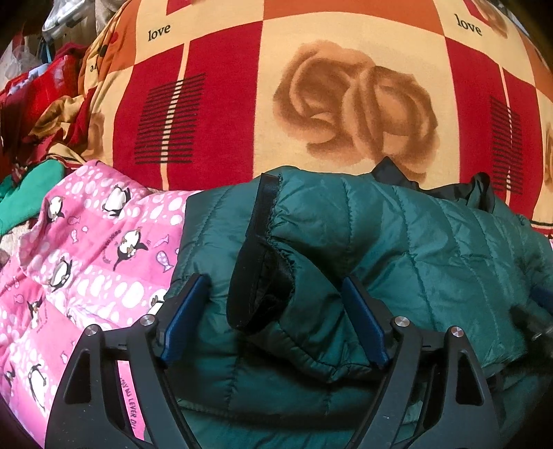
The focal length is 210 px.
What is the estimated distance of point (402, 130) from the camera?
19.5 centimetres

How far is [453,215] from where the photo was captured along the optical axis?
0.416 ft

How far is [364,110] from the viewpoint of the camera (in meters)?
0.199

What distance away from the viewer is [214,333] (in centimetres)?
9.4

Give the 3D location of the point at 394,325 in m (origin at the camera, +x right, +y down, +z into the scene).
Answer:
(0.047, 0.039, 0.068)

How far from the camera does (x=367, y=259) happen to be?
0.117m

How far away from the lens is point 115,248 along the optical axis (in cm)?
19.4

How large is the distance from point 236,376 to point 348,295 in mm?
69

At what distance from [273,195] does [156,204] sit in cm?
18.7

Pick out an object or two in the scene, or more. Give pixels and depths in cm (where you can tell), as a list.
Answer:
- red-and-cream rose-patterned bedspread (225, 114): 23.8 cm
- teal cloth (28, 197)
- pink penguin-print blanket (86, 263)
- green quilted puffer jacket (397, 249): 11.6 cm

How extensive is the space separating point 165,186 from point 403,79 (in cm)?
34.9

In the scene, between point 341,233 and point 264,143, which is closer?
point 341,233

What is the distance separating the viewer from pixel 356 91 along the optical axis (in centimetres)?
19.4

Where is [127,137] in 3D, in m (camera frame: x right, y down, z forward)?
(-0.244, -0.149, 0.273)

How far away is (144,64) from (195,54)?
4.63 inches

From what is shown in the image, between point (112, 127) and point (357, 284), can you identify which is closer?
point (357, 284)

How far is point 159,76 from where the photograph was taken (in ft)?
0.822

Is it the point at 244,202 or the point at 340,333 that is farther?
the point at 244,202
